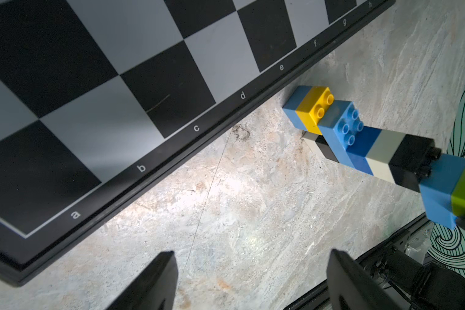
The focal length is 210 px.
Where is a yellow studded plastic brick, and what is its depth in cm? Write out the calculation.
Position in the image: (311, 111)
Edge pixels: (300, 103), (325, 112)
Apparent size = √((325 − 300)² + (112 − 103)²) = 27 px
True size ≈ 2.5 cm
Distance from the camera = focal length × true size / apparent size = 210 × 2.5 / 27 = 19.4 cm
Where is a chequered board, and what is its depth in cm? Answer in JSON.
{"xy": [104, 46], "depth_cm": 10.3}
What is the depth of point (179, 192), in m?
0.183
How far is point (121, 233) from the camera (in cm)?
16.6
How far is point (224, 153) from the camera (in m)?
0.198
